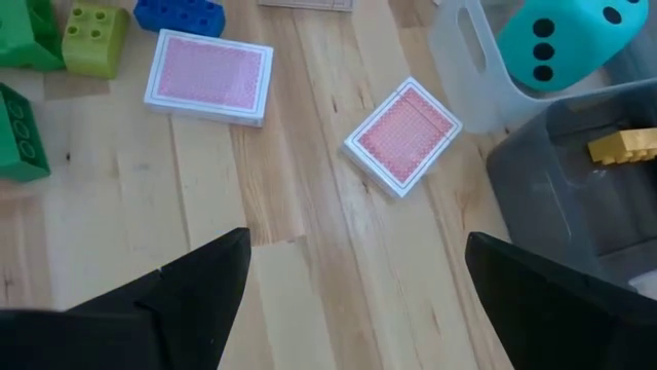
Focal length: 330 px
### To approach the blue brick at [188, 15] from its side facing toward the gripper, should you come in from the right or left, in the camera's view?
Right.

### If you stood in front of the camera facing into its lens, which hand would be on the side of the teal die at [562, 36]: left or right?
Left.

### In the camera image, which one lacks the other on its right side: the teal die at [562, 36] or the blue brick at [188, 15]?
The teal die.

